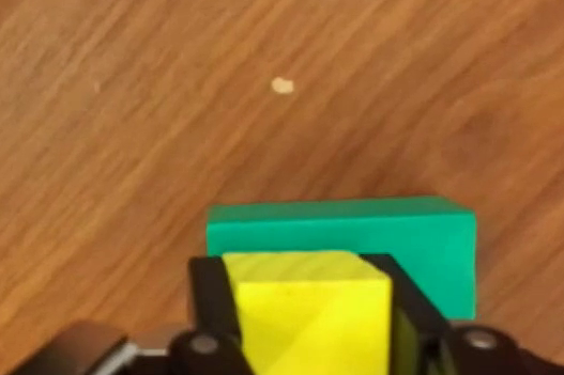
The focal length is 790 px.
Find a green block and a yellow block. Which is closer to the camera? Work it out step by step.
Green block: at (442, 256), depth ≈ 17.4 cm
Yellow block: at (316, 353), depth ≈ 14.7 cm
Compare the depths: 14.7 < 17.4
Closer to the camera: yellow block
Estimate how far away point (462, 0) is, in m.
0.192
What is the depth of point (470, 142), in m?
0.198
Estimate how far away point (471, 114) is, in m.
0.197
